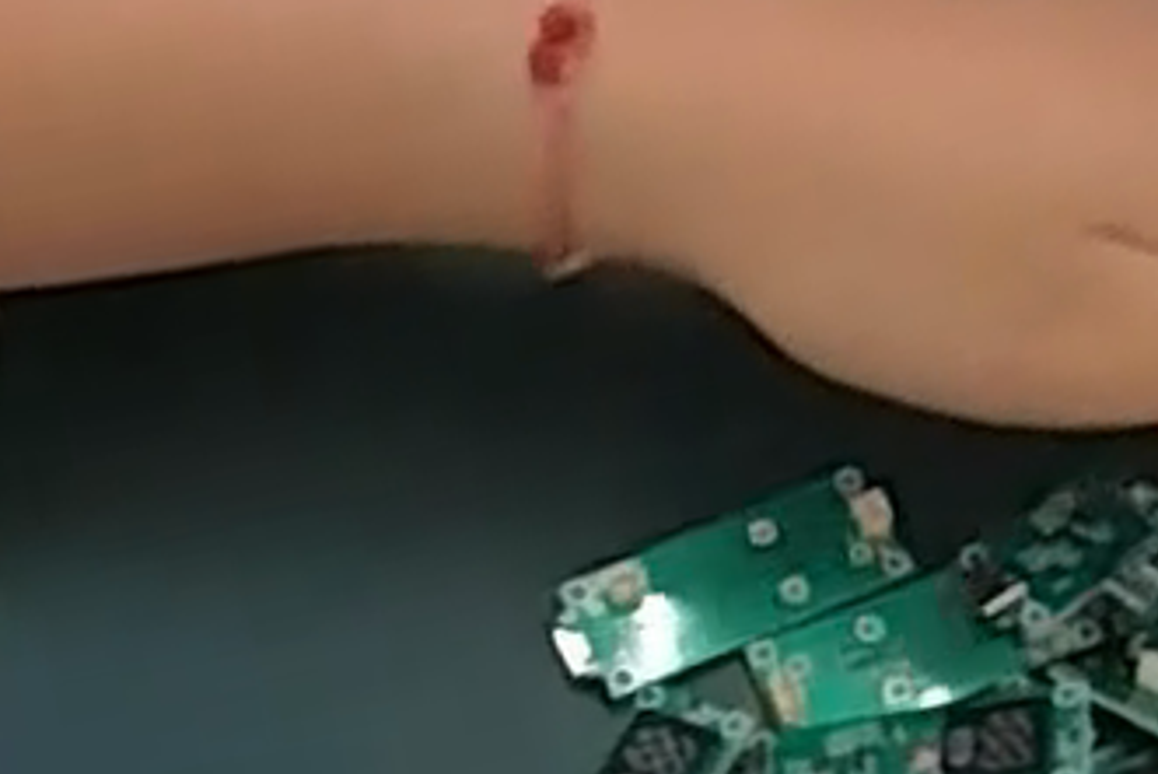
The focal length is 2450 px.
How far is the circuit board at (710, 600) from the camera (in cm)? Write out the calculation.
Edges: (556, 659), (898, 516)
Physical span ~ 5.2 cm
Apparent span = sqrt((898 - 556)**2 + (659 - 516)**2) = 371 px
Distance = focal length * physical span / apparent span = 2450 * 5.2 / 371 = 34.3 cm
